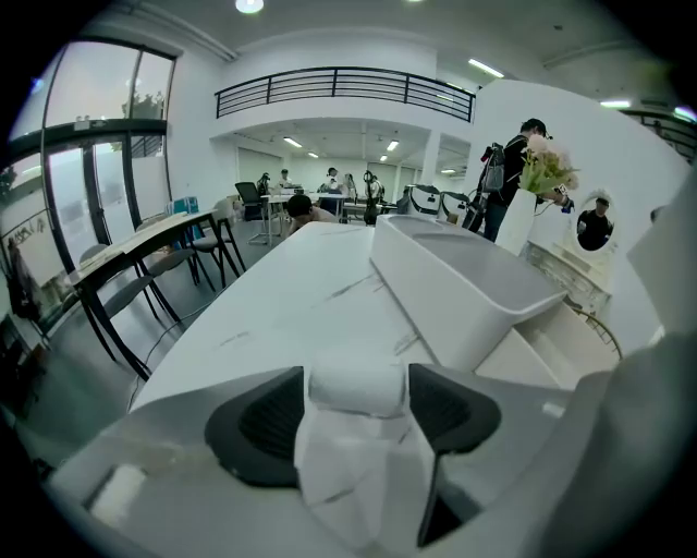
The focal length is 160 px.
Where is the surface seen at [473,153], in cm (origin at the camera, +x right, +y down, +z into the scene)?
(240.2, -265.3, 235.0)

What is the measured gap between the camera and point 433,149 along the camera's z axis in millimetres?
2628

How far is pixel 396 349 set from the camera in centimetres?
15.5

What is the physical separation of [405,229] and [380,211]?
8.599 feet

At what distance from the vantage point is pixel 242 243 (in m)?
2.381

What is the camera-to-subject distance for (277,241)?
2535mm

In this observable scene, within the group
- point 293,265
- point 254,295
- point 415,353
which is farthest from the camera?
point 293,265

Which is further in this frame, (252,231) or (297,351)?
(252,231)

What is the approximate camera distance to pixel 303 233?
0.427 meters

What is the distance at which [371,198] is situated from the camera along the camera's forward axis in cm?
232.4

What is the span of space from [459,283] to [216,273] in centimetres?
225.5

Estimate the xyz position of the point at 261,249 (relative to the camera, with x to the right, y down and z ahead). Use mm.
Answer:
(-1387, -528, 2249)

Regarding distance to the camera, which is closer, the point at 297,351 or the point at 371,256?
the point at 297,351

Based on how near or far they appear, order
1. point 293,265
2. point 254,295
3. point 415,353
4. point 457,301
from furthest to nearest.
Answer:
point 293,265 > point 254,295 > point 415,353 > point 457,301

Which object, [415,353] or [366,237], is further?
[366,237]

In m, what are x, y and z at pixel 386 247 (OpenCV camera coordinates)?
(0.047, -0.054, 0.239)

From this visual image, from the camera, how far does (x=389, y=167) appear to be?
5.749m

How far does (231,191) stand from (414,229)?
5768mm

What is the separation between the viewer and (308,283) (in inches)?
9.35

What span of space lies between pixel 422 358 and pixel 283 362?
0.130 metres

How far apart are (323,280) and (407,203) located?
3107mm

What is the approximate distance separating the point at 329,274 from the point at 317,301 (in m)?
0.069

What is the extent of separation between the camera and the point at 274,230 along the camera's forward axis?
2906mm
